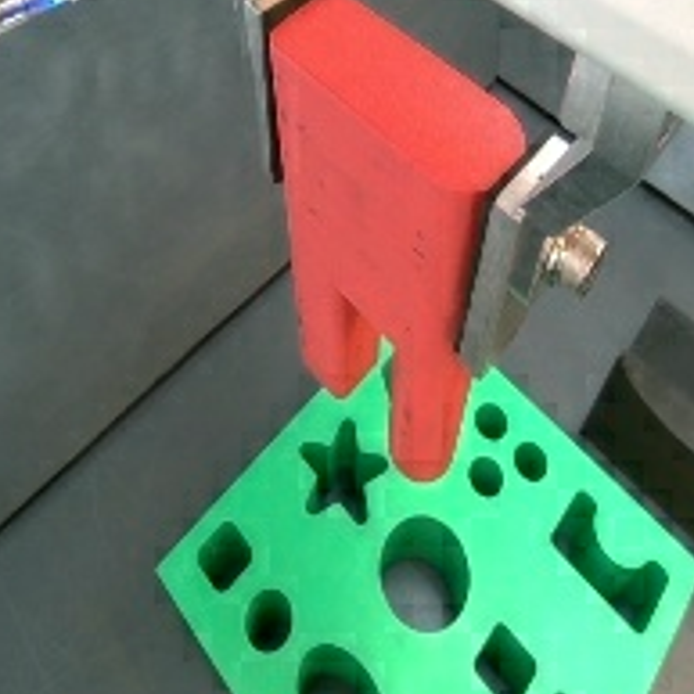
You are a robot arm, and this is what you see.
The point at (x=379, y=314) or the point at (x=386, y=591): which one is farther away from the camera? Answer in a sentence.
It's the point at (x=386, y=591).
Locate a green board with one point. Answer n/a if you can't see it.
(x=239, y=551)
